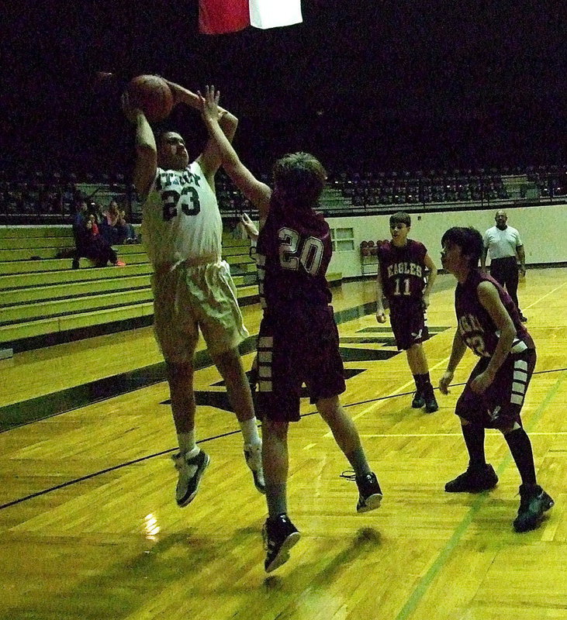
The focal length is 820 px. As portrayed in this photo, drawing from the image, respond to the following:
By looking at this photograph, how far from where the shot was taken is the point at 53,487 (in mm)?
4457

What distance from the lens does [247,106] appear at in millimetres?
21094

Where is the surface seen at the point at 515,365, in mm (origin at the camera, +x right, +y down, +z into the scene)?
(1029, 246, 3621)

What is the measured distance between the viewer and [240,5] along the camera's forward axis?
11.4 metres

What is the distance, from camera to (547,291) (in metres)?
16.4

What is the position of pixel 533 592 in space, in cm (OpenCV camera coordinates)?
(84, 95, 274)

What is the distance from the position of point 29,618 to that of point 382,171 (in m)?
25.1

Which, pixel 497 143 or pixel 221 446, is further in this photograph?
pixel 497 143

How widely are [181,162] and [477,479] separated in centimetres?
207

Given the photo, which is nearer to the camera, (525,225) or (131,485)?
(131,485)

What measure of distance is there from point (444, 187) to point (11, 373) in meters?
20.0

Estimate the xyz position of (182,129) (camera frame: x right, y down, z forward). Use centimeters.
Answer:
(-262, -471, 2122)

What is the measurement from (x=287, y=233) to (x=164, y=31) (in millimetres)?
15074

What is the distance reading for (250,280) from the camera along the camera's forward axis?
17.8 m

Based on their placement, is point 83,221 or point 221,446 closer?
point 221,446

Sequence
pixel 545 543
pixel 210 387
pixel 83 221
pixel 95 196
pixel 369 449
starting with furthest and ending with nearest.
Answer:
pixel 95 196
pixel 83 221
pixel 210 387
pixel 369 449
pixel 545 543

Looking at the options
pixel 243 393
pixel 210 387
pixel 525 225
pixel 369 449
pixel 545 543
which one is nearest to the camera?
pixel 545 543

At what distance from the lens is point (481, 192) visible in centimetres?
2656

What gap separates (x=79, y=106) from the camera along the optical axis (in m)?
17.8

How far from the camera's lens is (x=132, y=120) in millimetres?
3553

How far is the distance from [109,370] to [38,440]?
306 centimetres

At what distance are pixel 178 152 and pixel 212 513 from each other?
170 centimetres

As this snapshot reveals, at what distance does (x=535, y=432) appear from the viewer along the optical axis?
5.05 meters
